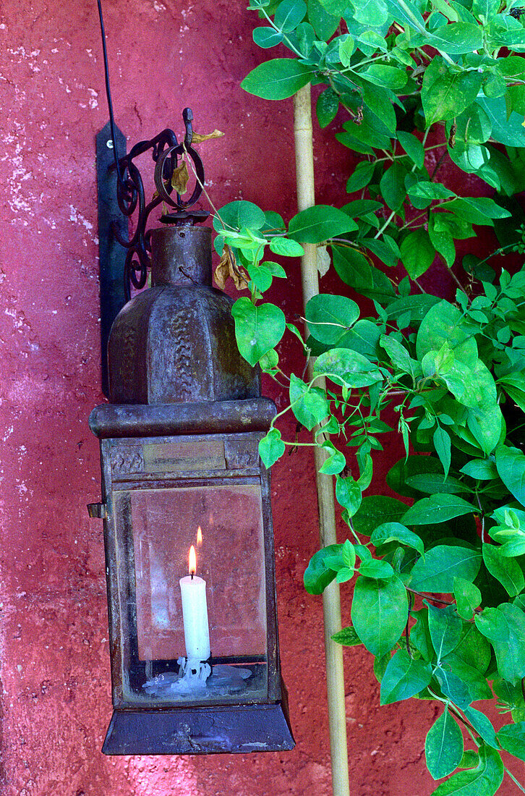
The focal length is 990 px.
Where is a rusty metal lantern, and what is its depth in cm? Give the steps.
Location: (179, 484)
Opposite edges: (145, 145), (207, 751)
Size in pixels = √((207 - 145)² + (751 - 145)²) = 609 px
Actual size ≈ 51.7 cm
Distance = focal length × actual size / size in pixels = 990 × 51.7 / 609 = 84.0 cm
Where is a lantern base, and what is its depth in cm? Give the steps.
Location: (200, 731)
Opposite edges: (106, 734), (289, 727)
Size in pixels = √((289 - 106)² + (734 - 727)²) = 183 px
Actual size ≈ 15.3 cm
Distance = focal length × actual size / size in pixels = 990 × 15.3 / 183 = 82.8 cm
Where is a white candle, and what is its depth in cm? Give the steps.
Location: (195, 613)
Opposite edges: (191, 545), (198, 660)
Size in pixels = √((198 - 191)² + (660 - 545)²) = 115 px
Actual size ≈ 9.6 cm
Distance = focal length × actual size / size in pixels = 990 × 9.6 / 115 = 82.6 cm
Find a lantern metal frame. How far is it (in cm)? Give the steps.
Location: (118, 558)
Opposite edges: (173, 405), (195, 754)
Size in pixels = √((195 - 173)² + (754 - 405)²) = 350 px
Actual size ≈ 29.1 cm
Distance = focal length × actual size / size in pixels = 990 × 29.1 / 350 = 82.3 cm
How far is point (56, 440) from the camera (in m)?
1.038
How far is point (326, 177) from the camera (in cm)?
109.0
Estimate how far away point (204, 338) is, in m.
0.828
